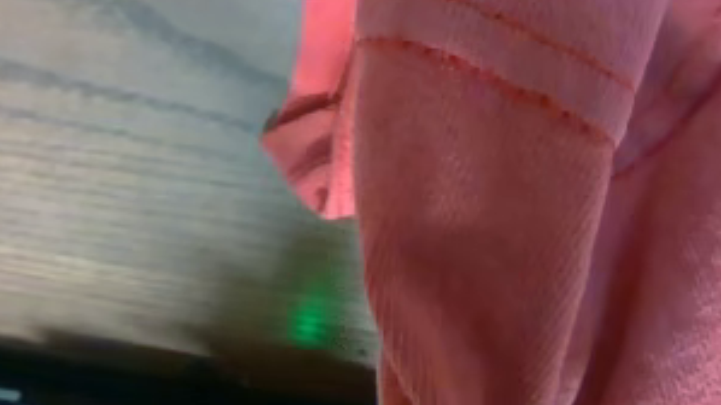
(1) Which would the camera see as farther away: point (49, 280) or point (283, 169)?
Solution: Point (49, 280).
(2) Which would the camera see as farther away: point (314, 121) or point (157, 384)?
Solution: Point (157, 384).
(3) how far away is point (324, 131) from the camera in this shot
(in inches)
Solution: Approx. 9.0 inches.
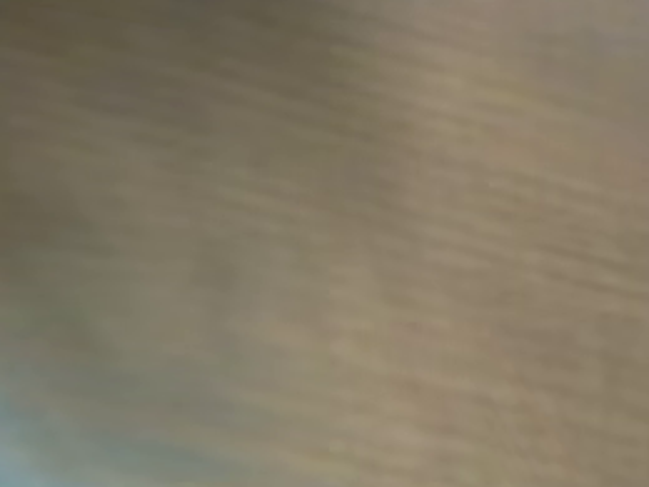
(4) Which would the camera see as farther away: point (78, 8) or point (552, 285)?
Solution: Point (552, 285).
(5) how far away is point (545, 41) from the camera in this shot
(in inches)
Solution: Approx. 9.8 inches.
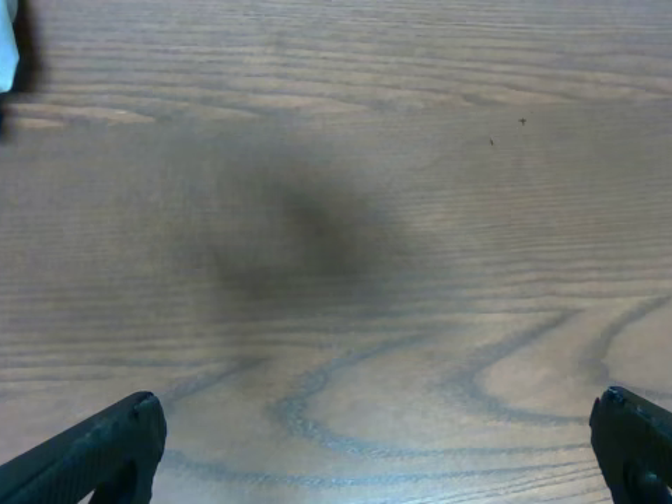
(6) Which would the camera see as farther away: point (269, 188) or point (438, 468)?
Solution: Point (269, 188).
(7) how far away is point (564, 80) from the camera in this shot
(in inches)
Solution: Approx. 15.2 inches.
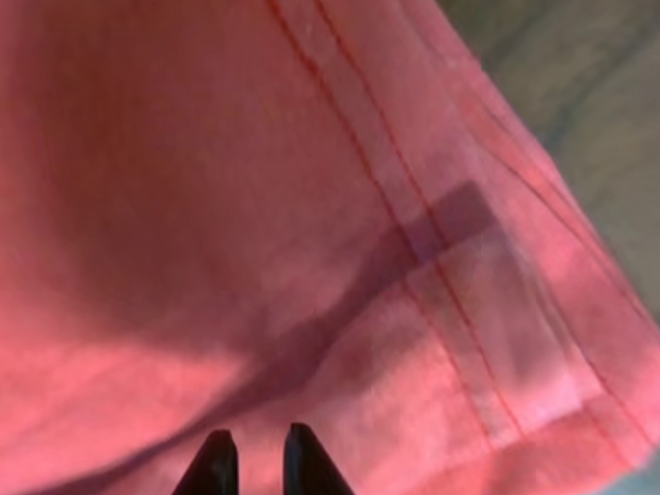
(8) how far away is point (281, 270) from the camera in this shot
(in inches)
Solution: Approx. 4.3 inches.
